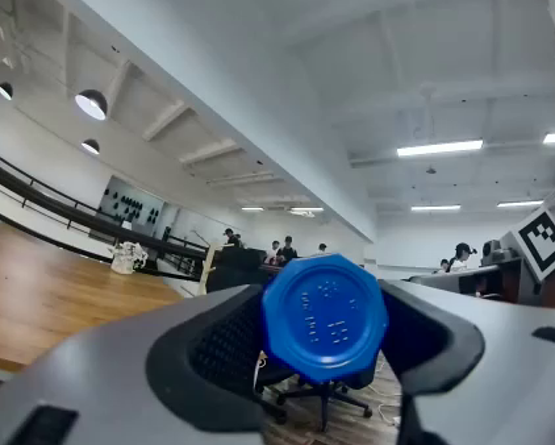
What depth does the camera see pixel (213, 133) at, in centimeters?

~476.4 cm.

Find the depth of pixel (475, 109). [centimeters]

~181.2 cm.

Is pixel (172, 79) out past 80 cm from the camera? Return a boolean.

True

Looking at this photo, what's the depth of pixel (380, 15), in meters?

~1.320 m.

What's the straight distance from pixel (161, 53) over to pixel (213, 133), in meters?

~3.811 m.

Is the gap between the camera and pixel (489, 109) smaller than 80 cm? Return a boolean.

False

